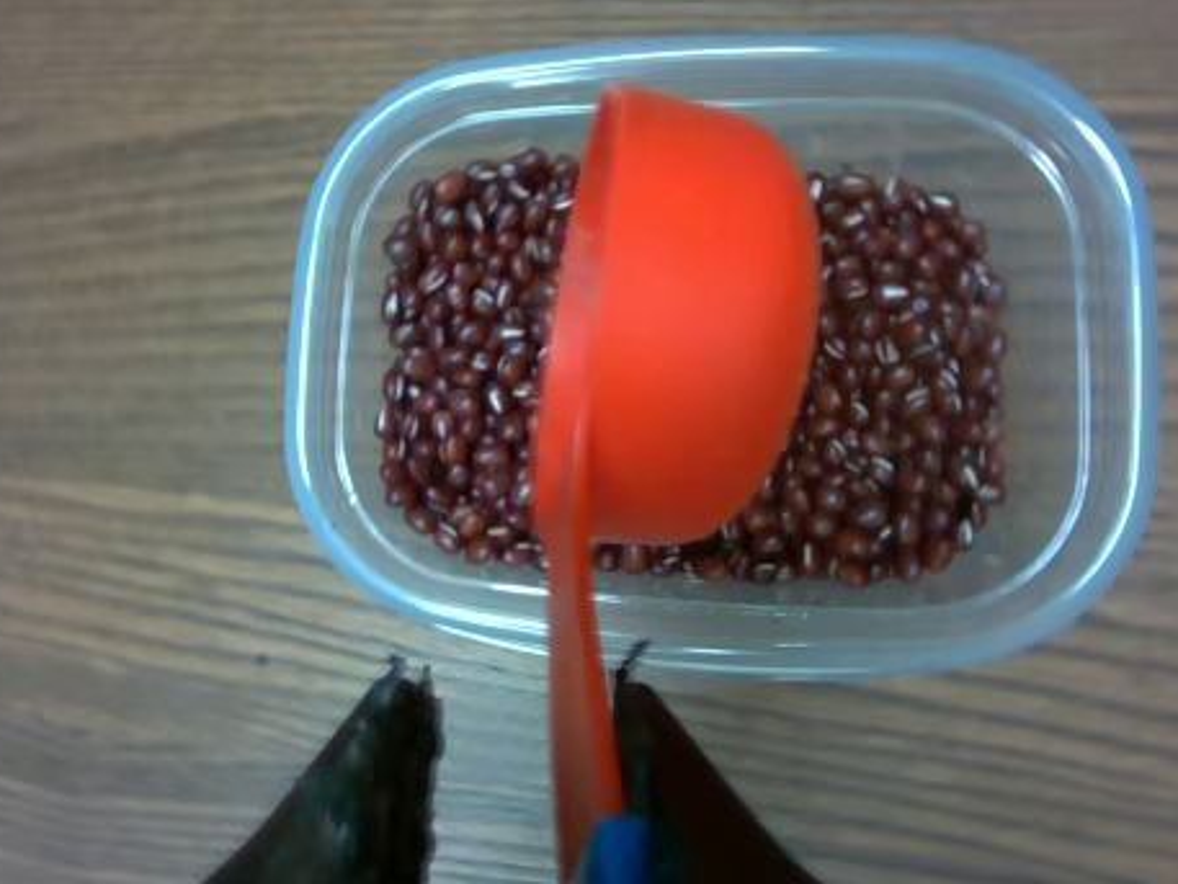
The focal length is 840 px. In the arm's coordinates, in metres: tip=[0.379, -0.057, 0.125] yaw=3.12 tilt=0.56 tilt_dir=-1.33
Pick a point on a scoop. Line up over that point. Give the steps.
Scoop: pixel (689, 261)
Going straight down, the gripper lands at: (585, 641)
Error right in the picture ≈ 0.019 m
Error up in the picture ≈ 0.055 m
Picture right, in the arm's axes = (cos(yaw), sin(yaw)) = (cos(3.12), sin(3.12)) = (-1.000, 0.022)
Picture up, in the arm's axes = (-sin(yaw), cos(yaw)) = (-0.022, -1.000)
Move = error right · picture right + error up · picture up = 0.019 · (-1.000, 0.022) + 0.055 · (-0.022, -1.000) = (-0.020, -0.055) m
Goal = tip + move = (0.379, -0.057) + (-0.020, -0.055) = (0.359, -0.112) m
Distance to move = √((-0.020)² + (-0.055)²) = 0.059 m
Already lined up (within 0.02 m)? 0.059 ≥ 0.02, so no
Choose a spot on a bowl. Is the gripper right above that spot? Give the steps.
Bowl: pixel (942, 112)
Going straight down, the gripper lands at: (585, 641)
Error right in the picture ≈ 0.069 m
Error up in the picture ≈ 0.100 m
Picture right, in the arm's axes = (cos(yaw), sin(yaw)) = (cos(3.12), sin(3.12)) = (-1.000, 0.022)
Picture up, in the arm's axes = (-sin(yaw), cos(yaw)) = (-0.022, -1.000)
Move = error right · picture right + error up · picture up = 0.069 · (-1.000, 0.022) + 0.100 · (-0.022, -1.000) = (-0.071, -0.098) m
Goal = tip + move = (0.379, -0.057) + (-0.071, -0.098) = (0.308, -0.155) m
Distance to move = √((-0.071)² + (-0.098)²) = 0.121 m
Lined up (within 0.02 m)? 0.121 ≥ 0.02, so no
